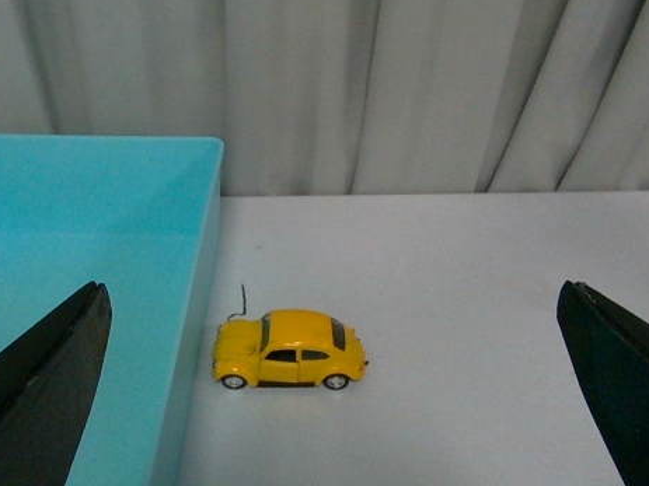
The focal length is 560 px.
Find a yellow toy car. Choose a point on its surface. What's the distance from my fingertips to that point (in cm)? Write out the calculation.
Where the fingertips would meet: at (324, 287), depth ≈ 10.2 cm
Yellow toy car: at (290, 348), depth ≈ 36.4 cm
Ahead = object depth − fingertip depth = 36.4 − 10.2 = 26.2 cm
Right of the fingertips ≈ 0.1 cm
Down from the fingertips ≈ 9.5 cm
Straight-line distance = √(ahead² + right² + down²) = √(26.2² + 0.1² + 9.5²) = 27.9 cm
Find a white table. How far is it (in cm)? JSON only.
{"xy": [474, 286], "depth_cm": 46.9}
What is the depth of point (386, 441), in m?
0.349
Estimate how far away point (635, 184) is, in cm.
58.9
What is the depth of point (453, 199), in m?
0.577
